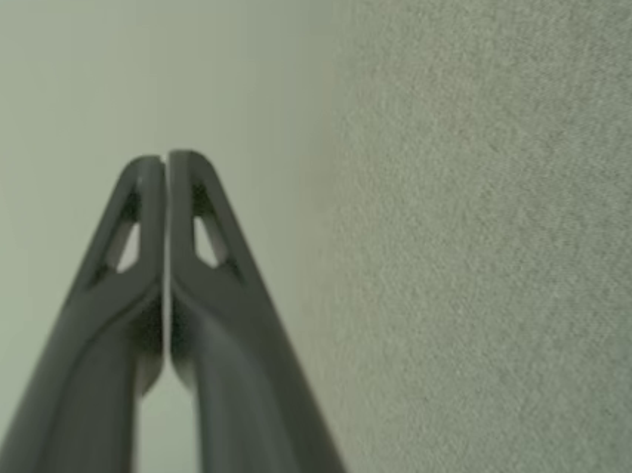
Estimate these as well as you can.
Camera distance of pixel <415, 436>?
(A) 13 centimeters
(B) 21 centimeters
(C) 8 centimeters
(D) 34 centimeters
D

Is pixel <25, 36> or pixel <572, 56> the nearer one?
(A) pixel <572, 56>
(B) pixel <25, 36>
A

Tell me how far into the scene pixel <358, 11> sits, measured from the camera.
(A) 37 centimeters
(B) 147 centimeters
(C) 74 centimeters
(D) 19 centimeters
A

Which sits further from the lens, pixel <327, 376> or pixel <19, 300>?
(A) pixel <19, 300>
(B) pixel <327, 376>
A

Check: pixel <384, 212> nearer than 10 centimeters to camera?
(A) Yes
(B) No
B

What is the distance between pixel <25, 36> and pixel <572, 56>, measured point to point?
(A) 62 centimeters
(B) 97 centimeters
(C) 26 centimeters
(D) 40 centimeters
A

